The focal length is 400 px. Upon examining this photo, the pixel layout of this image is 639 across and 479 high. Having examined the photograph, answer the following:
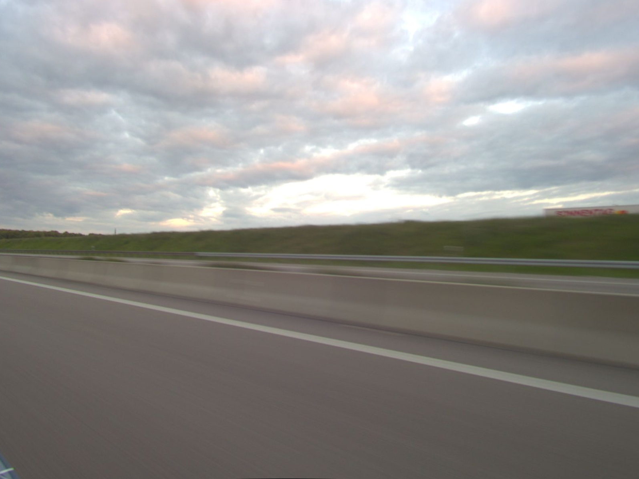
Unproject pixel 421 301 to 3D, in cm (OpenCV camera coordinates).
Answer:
(161, 95, 645)

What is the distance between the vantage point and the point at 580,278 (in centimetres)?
1980

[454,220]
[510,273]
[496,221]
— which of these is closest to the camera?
[510,273]

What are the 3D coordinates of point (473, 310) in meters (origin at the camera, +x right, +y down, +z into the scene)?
(2.21, 1.00, 5.97)

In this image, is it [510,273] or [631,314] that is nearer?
[631,314]

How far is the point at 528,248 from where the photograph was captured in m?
26.3

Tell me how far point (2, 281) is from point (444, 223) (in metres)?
29.0

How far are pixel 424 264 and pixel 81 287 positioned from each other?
1885 cm

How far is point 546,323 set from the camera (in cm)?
541

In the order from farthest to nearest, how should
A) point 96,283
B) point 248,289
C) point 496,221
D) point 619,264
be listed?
point 496,221
point 619,264
point 96,283
point 248,289

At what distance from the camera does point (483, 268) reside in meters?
25.7

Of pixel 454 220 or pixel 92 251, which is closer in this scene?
pixel 454 220

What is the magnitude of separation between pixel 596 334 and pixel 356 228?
3156cm

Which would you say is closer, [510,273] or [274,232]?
[510,273]

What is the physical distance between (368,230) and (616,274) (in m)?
17.8

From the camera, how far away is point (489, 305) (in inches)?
229

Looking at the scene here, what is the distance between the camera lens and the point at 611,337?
498 cm

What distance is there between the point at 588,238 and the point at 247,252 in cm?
2859

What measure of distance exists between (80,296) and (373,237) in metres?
25.7

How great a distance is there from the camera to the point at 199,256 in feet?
128

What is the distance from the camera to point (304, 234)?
40040 millimetres

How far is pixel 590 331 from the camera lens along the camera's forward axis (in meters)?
5.11

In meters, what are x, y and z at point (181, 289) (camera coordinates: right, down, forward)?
(-3.66, 1.28, 10.32)
